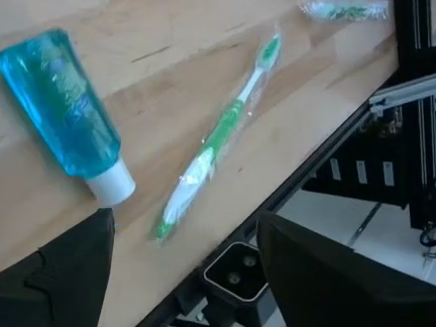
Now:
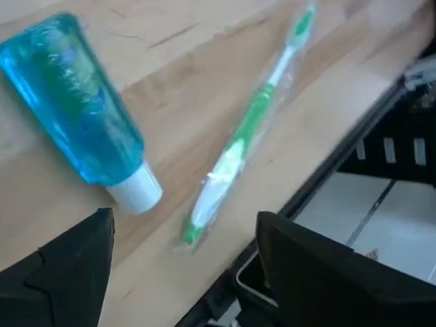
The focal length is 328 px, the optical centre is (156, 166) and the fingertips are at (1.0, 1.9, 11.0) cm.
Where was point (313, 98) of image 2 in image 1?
[281, 116]
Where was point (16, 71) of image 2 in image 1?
[13, 74]
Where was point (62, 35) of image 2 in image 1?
[53, 47]
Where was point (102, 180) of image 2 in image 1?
[82, 173]
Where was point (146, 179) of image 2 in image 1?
[121, 175]
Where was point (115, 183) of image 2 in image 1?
[93, 176]
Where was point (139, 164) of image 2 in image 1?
[115, 160]
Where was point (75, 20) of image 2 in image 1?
[66, 35]
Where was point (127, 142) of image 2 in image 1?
[106, 142]
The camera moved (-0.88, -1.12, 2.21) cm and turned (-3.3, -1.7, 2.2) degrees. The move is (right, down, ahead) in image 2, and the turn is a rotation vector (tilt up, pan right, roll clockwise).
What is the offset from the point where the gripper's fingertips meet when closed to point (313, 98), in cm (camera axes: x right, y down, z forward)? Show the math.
Same point in image 1: (281, 116)
Lens distortion: small
With the camera's turn undone = (281, 116) rotated by (3.3, 1.7, -2.2) degrees = (291, 91)
Parallax in x = 291 - 313 = -22 px
Pixels from centre = 291 - 156 = 135 px
Depth = (focal length * move right - pixels from centre * move ahead) / parallax = (328 * (-0.88) - 135 * 2.21) / (-22) = (-288.64 - 298.35) / (-22) = -586.99 / (-22) = 26.7 cm
Right of the camera = (x - centre x) * depth / focal length = (313 - 156) * 26.7 / 328 = 12.8 cm
Down from the camera = (y - centre y) * depth / focal length = (98 - 166) * 26.7 / 328 = -5.5 cm
Offset = (right, down, depth) - fingertips = (12.8, -5.5, 26.7) - (1.0, 1.9, 11.0) = (11.8, -7.4, 15.7) cm
Between the fingers? no
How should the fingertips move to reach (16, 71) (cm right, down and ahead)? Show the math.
Same point in image 1: (13, 74)
Lens distortion: small
With the camera's turn undone = (13, 74) rotated by (3.3, 1.7, -2.2) degrees = (18, 60)
Parallax in y = 60 - 71 = -11 px
Pixels from centre = 60 - 166 = -106 px
Depth = (focal length * move down - pixels from centre * move ahead) / parallax = (328 * (-1.12) - (-106) * 2.21) / (-11) = (-367.36 - (-234.26)) / (-11) = -133.1 / (-11) = 12.1 cm
Right of the camera = (x - centre x) * depth / focal length = (16 - 156) * 12.1 / 328 = -5.2 cm
Down from the camera = (y - centre y) * depth / focal length = (71 - 166) * 12.1 / 328 = -3.5 cm
Offset = (right, down, depth) - fingertips = (-5.2, -3.5, 12.1) - (1.0, 1.9, 11.0) = (-6.2, -5.4, 1.1) cm
Between the fingers? no
